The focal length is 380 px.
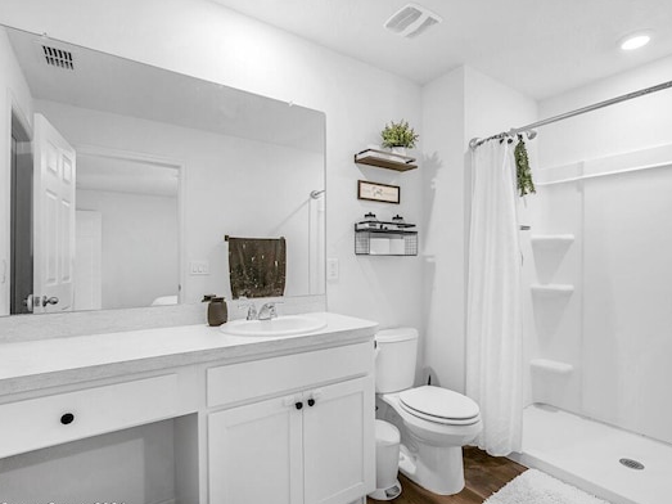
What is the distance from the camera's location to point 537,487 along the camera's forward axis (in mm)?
1888

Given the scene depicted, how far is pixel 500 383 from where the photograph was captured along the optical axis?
2215 millimetres

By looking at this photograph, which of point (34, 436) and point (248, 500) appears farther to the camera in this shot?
point (248, 500)

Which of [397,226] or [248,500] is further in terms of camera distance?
[397,226]

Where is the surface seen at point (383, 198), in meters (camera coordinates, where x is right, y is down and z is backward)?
(0.32, -0.35, -2.49)

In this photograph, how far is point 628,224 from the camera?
243cm

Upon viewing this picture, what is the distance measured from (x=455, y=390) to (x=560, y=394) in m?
0.99

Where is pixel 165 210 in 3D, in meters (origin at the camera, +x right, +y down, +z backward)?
(-0.78, -0.19, -1.79)

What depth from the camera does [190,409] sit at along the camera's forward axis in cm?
135

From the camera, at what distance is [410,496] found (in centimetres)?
190

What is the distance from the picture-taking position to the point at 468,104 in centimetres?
246

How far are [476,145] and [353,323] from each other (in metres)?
1.43

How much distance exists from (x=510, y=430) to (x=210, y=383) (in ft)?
5.88

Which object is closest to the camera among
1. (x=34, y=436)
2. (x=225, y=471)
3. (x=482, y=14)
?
(x=34, y=436)

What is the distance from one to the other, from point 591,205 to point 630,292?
658 millimetres

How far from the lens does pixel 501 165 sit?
2.26 m

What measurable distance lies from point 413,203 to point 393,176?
25 centimetres

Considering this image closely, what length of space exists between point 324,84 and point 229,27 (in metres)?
0.58

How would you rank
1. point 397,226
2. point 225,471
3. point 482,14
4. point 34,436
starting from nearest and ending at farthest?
point 34,436
point 225,471
point 482,14
point 397,226

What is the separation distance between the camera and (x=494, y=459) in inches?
87.2

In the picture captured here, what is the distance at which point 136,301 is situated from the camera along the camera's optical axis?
1.74 m

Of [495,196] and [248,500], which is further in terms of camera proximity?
[495,196]

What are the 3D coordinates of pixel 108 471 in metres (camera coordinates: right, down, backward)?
(-0.97, 0.94, -1.67)
